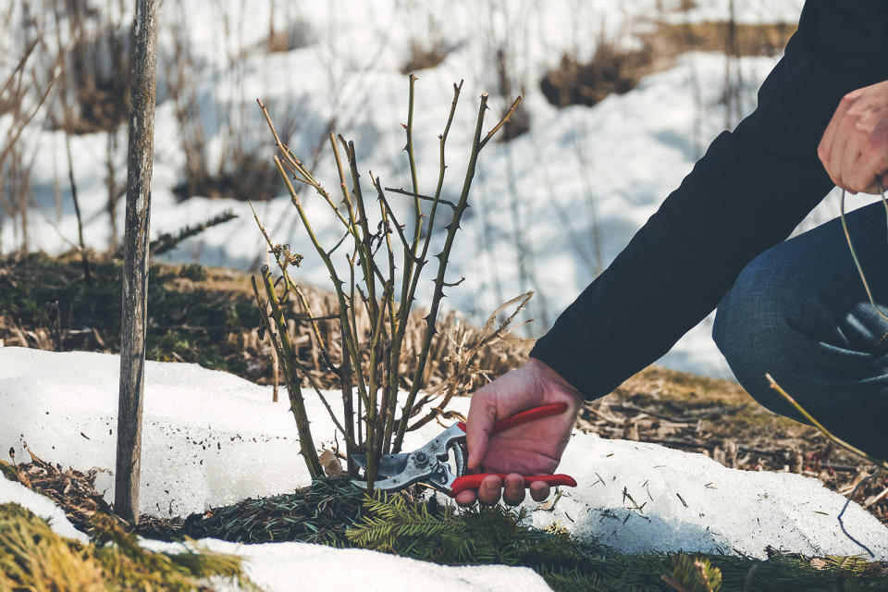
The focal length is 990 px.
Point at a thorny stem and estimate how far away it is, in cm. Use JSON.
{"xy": [419, 266], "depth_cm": 82.7}
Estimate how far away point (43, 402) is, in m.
0.959
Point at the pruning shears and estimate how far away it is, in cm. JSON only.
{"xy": [438, 459], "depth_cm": 88.2}
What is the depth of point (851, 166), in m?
0.742
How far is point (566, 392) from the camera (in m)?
0.955
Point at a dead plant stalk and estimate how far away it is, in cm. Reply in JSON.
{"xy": [370, 290], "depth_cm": 84.8}
